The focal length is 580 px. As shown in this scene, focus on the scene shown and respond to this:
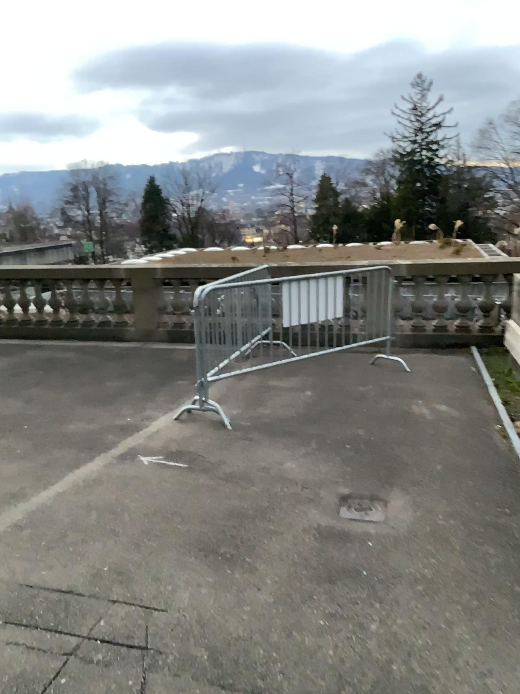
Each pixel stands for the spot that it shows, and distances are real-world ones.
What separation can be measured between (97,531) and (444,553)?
1.81 m

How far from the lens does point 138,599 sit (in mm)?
2549

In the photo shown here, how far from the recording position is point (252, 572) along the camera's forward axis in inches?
108

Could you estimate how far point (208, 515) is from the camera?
328 cm

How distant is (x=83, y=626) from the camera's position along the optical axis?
238 cm

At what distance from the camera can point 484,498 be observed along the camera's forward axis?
3.39 metres

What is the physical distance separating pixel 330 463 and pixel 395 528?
2.89 feet

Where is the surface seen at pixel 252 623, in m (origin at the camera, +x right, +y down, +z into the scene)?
(-0.03, 1.18, 2.39)

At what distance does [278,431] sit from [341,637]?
229 centimetres

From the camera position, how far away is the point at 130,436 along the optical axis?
14.8 feet

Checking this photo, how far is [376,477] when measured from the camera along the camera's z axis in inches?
147

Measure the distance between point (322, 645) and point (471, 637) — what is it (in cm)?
59

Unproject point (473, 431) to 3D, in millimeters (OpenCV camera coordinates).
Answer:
(1640, 698, 4395)

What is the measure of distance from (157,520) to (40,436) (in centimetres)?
180

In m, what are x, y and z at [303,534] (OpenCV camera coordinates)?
(0.24, 1.04, 3.08)

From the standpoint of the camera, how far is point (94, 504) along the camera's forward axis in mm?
3414

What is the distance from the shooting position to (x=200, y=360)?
4949 mm
